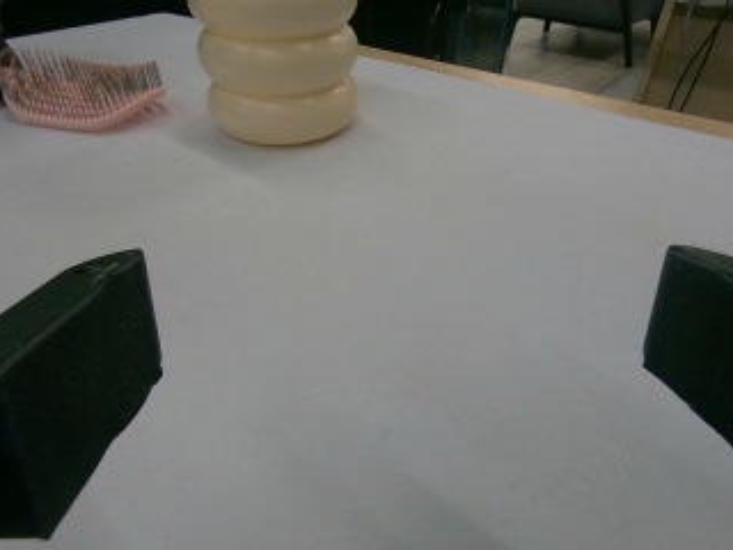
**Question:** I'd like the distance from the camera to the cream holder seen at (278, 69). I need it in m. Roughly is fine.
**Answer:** Approximately 0.29 meters

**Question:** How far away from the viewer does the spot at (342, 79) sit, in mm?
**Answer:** Approximately 318 millimeters

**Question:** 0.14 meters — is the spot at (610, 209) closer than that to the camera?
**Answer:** No

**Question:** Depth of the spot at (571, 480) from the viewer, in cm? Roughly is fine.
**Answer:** Approximately 14 centimeters

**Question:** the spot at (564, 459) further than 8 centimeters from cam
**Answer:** Yes

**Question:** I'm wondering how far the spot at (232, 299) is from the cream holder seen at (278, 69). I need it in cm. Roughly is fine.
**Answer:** Approximately 16 centimeters

